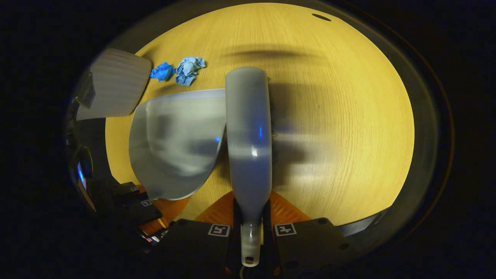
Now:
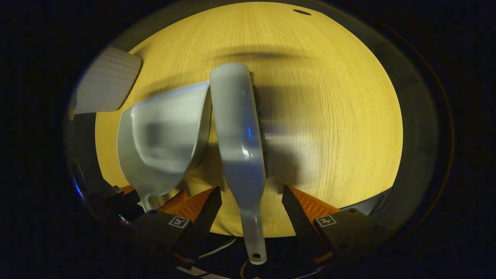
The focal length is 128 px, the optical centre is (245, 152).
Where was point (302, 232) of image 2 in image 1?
on the gripper
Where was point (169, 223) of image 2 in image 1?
on the gripper
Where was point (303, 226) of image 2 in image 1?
on the gripper
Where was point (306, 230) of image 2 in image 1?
on the gripper
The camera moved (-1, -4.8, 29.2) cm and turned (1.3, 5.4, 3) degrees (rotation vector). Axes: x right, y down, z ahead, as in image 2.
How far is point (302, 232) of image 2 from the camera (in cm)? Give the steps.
Same point in image 1: it moves with the camera, so can't triangulate
Depth ≈ 7.2 cm
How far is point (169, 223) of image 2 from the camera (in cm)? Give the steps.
Same point in image 1: it moves with the camera, so can't triangulate
Depth ≈ 6.0 cm
